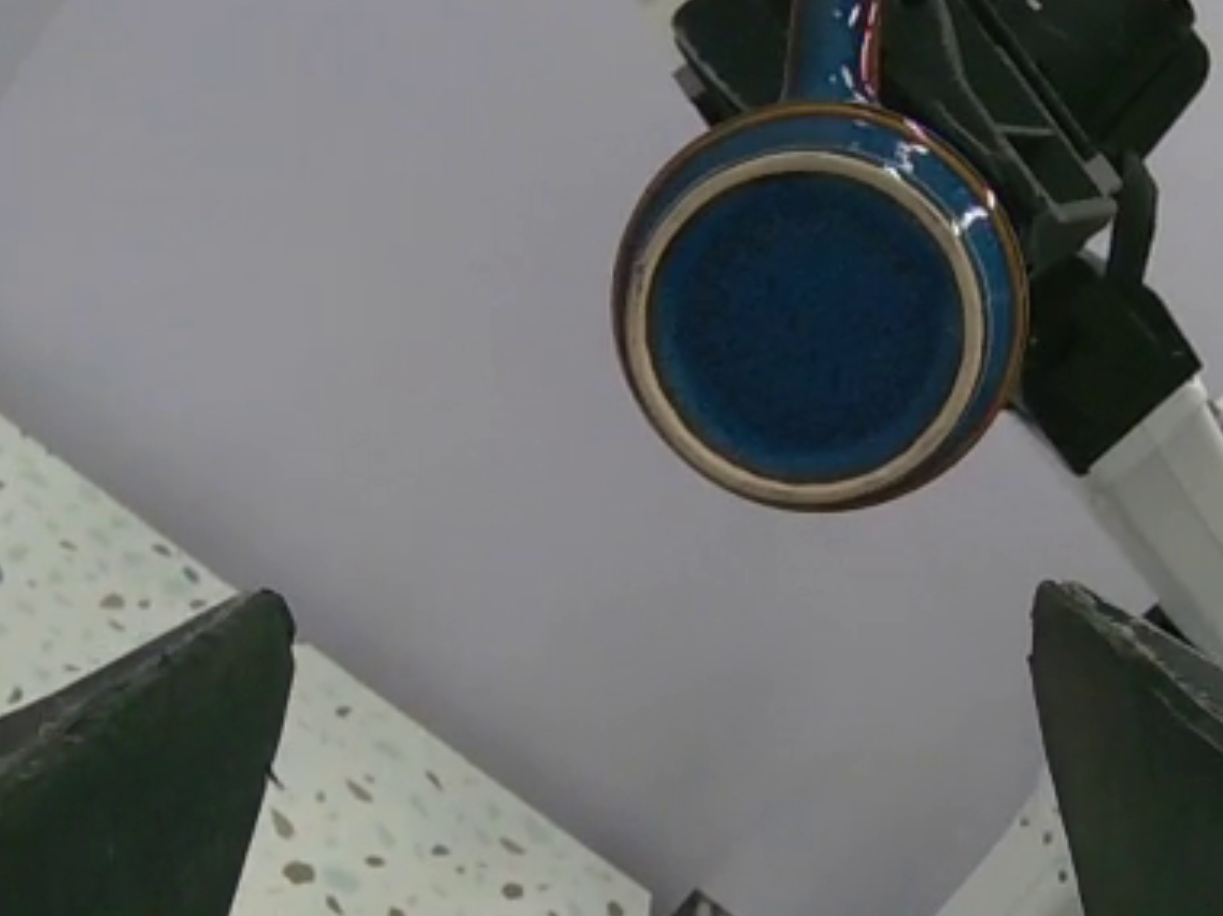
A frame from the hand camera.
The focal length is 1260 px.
**Question:** Width across the mug located at (821, 266), please. I need it in mm.
**Answer:** ~56 millimetres.

**Question:** What depth does the camera see the mug located at (821, 266) at? I need it in mm.
**Answer:** ~174 millimetres.

